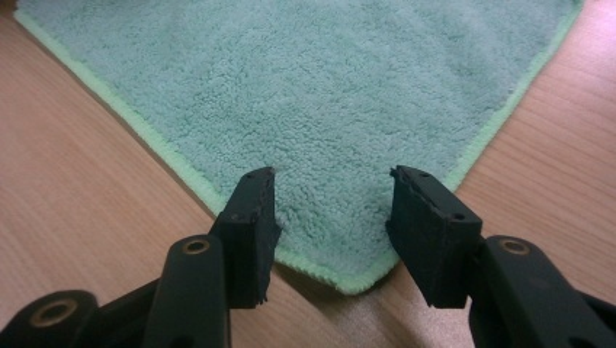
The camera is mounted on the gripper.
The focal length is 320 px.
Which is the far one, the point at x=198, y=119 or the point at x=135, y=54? the point at x=135, y=54
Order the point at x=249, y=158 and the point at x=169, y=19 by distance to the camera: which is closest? the point at x=249, y=158
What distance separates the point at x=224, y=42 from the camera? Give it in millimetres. 162 mm
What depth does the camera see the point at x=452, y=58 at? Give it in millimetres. 151 mm
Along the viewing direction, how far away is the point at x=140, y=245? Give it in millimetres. 109 mm
